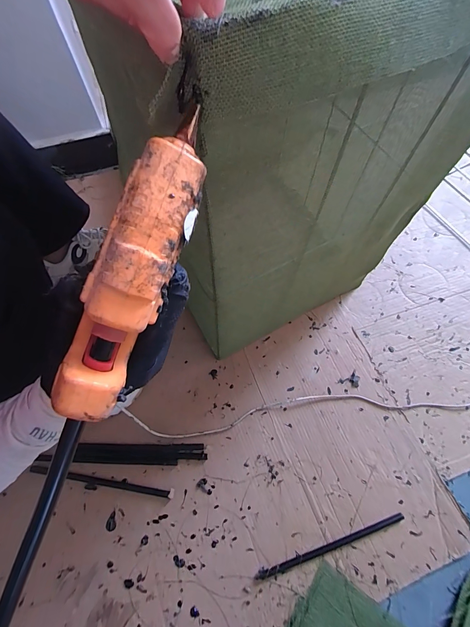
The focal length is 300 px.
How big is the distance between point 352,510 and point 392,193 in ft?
1.743

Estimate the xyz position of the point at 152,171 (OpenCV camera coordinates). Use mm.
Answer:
(-42, -73, 155)

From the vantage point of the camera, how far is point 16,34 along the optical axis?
0.570 m

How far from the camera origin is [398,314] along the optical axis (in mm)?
709

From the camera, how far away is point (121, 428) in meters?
0.589

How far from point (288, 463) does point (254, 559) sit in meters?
0.162

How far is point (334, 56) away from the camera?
0.172m

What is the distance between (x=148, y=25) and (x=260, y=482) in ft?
2.043

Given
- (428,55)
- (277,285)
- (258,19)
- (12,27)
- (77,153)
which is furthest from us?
(77,153)

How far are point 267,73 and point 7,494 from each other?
744mm

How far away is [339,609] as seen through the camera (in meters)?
0.482

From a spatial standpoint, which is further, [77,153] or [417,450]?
[77,153]

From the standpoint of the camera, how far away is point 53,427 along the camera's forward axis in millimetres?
245

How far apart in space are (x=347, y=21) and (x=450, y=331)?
2.331 feet

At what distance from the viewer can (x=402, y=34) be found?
0.589 feet

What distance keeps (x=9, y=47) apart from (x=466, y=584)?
1.254m

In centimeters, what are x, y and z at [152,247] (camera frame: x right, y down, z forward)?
(-4.3, -3.4, 15.7)

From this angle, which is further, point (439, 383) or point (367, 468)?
point (439, 383)

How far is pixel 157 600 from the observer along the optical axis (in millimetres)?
491

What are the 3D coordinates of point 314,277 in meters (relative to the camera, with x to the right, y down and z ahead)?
(0.135, -0.061, 0.511)

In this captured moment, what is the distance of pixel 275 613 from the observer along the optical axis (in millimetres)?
485

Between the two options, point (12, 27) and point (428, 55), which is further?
point (12, 27)

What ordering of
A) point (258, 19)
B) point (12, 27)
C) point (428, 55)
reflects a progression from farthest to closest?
point (12, 27), point (428, 55), point (258, 19)
